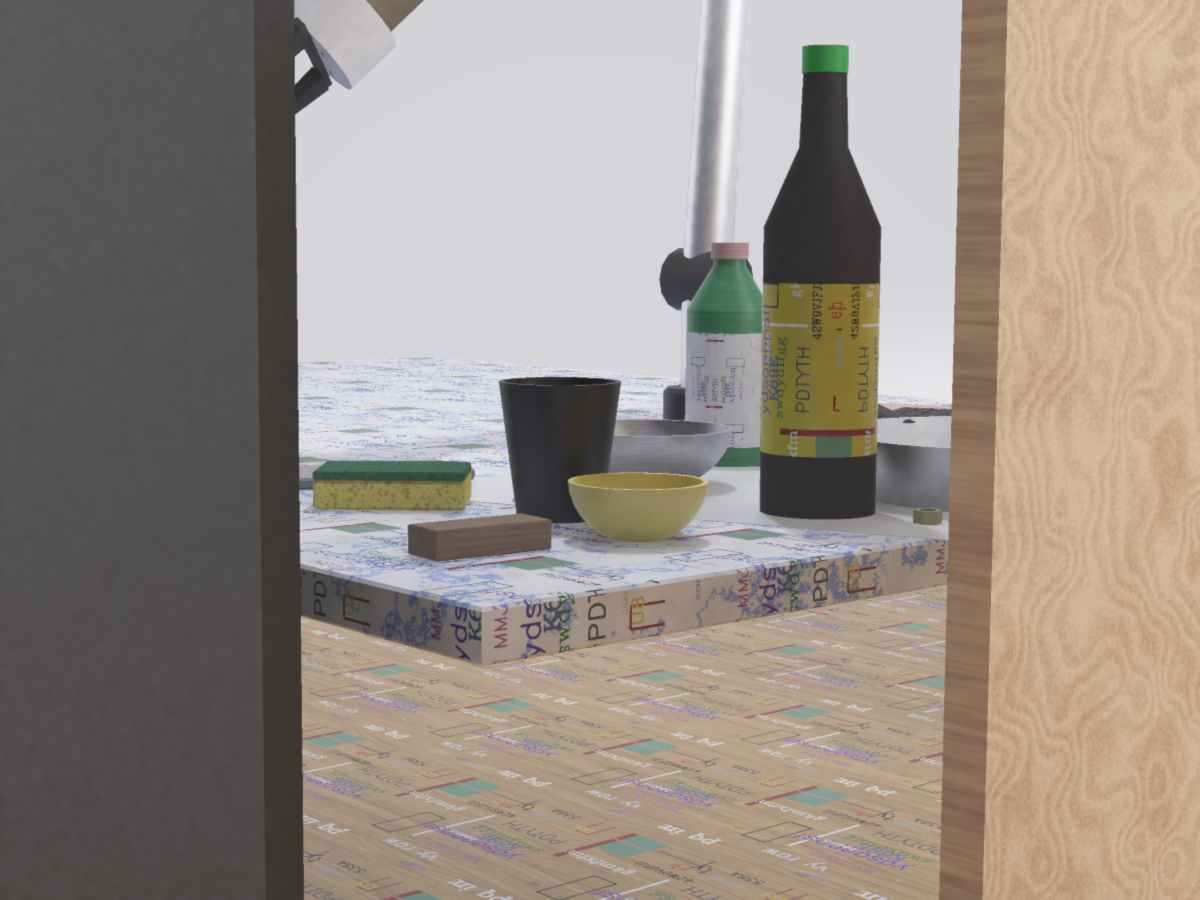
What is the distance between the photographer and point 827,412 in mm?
1236

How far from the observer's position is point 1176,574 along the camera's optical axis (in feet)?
2.543

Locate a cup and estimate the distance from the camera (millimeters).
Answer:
(556,438), 1210 millimeters

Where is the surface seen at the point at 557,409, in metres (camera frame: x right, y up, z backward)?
(-0.026, 0.025, -1.206)

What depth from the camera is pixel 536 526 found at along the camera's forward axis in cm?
111.4

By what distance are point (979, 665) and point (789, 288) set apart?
22.13 inches

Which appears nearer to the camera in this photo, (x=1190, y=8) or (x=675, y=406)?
(x=1190, y=8)

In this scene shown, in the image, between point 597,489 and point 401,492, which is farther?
point 401,492

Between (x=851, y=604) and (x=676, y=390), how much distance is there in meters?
2.644

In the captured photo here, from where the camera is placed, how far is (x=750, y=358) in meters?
1.520

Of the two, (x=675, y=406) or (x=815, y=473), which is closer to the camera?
(x=815, y=473)

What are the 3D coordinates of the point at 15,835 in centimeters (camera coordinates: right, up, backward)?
(-31.9, -21.1, -106.2)

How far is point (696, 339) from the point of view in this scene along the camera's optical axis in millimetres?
1528

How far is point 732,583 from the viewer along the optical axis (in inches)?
41.57

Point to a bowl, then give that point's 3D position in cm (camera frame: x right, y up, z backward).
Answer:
[638, 505], at (2.2, -3.2, -112.6)

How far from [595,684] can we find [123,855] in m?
2.678

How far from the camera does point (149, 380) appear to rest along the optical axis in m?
0.913

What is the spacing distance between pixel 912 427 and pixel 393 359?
148.9 centimetres

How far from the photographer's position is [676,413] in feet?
6.126
